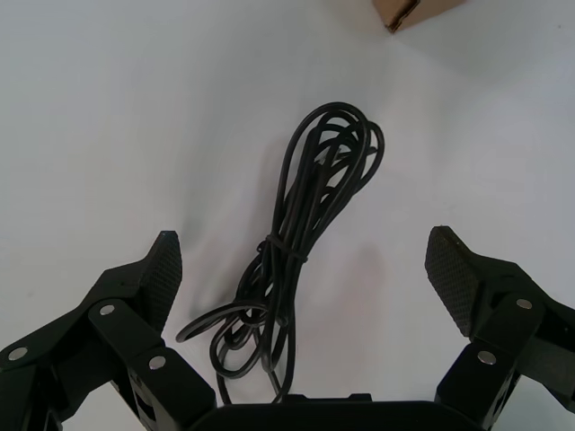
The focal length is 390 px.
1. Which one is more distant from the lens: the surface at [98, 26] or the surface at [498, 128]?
The surface at [498, 128]
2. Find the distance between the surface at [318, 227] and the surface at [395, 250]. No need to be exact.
5 centimeters
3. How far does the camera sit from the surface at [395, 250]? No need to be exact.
19 centimeters
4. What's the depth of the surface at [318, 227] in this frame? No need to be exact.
16 centimeters
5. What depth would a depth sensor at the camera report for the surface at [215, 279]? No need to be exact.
17 centimeters
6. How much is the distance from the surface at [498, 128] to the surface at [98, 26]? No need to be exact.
20 centimeters
